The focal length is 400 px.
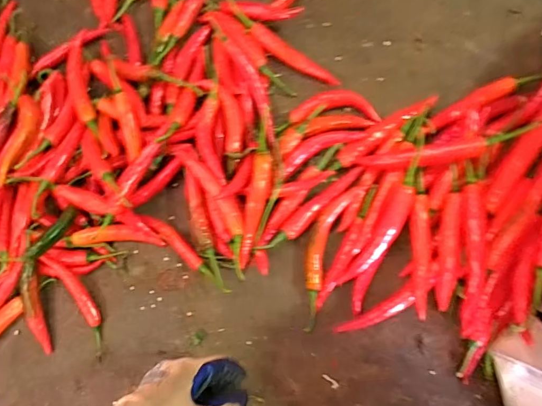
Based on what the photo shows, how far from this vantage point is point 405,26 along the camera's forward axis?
53.6cm

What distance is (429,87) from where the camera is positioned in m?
0.515

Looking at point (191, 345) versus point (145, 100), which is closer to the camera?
point (191, 345)

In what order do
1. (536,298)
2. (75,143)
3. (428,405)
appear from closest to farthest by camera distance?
(536,298) → (428,405) → (75,143)

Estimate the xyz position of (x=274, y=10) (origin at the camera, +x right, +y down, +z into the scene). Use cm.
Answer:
(0.3, -24.2, 53.3)

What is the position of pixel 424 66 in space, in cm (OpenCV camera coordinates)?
(18.9, -16.7, 52.2)

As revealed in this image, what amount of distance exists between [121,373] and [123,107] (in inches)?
13.33

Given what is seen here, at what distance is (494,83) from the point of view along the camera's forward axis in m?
0.482

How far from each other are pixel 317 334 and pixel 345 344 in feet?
0.116

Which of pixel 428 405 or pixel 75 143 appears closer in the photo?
pixel 428 405

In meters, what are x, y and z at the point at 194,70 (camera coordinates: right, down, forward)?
(-0.102, -0.173, 0.539)

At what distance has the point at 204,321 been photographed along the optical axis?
489 mm

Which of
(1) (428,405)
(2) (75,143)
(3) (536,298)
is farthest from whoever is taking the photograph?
(2) (75,143)

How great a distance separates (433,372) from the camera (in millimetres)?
453

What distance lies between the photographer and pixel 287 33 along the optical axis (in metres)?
0.537

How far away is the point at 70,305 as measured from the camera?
1.660ft

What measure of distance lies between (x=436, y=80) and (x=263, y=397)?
0.444 m

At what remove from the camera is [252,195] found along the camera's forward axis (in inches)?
18.28

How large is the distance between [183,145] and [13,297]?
30.4cm

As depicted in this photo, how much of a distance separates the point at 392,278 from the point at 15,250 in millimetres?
479

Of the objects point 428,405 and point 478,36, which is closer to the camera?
point 428,405

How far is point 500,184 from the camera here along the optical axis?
451 mm

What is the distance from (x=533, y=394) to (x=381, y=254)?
0.687ft
